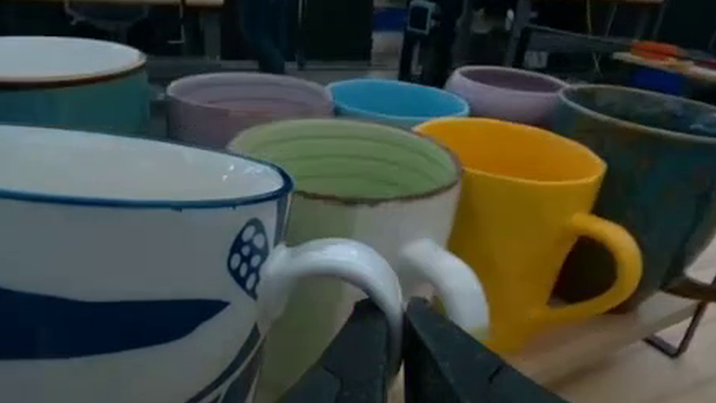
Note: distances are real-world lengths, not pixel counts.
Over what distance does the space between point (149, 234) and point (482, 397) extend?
0.052 metres

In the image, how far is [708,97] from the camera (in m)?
2.690

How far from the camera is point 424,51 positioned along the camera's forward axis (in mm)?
4350

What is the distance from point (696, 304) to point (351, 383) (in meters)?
0.331

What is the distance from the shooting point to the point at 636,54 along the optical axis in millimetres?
3058

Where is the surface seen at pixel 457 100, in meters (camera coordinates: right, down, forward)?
(0.060, -0.060, 0.313)

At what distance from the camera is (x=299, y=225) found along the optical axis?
15.6 cm

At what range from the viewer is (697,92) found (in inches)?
107.67

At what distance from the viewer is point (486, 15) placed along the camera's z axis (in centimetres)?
398.9

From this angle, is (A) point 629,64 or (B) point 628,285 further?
(A) point 629,64

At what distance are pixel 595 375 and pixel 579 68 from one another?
146.08 inches

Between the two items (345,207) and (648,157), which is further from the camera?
(648,157)

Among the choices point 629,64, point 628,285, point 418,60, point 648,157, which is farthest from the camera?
point 418,60

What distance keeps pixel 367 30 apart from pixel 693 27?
232.7cm

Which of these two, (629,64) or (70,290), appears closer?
(70,290)

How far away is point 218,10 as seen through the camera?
2486 millimetres

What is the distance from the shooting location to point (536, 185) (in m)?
0.200

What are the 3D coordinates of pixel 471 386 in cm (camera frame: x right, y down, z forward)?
(1.5, 2.5, 6.6)

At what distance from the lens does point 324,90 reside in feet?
0.958

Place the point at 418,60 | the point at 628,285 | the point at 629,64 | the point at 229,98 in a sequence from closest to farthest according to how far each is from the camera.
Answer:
the point at 628,285 < the point at 229,98 < the point at 629,64 < the point at 418,60

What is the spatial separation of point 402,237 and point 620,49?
3585 mm

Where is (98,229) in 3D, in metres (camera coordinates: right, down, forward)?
(-0.037, 0.004, 0.072)

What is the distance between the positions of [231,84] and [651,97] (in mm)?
244
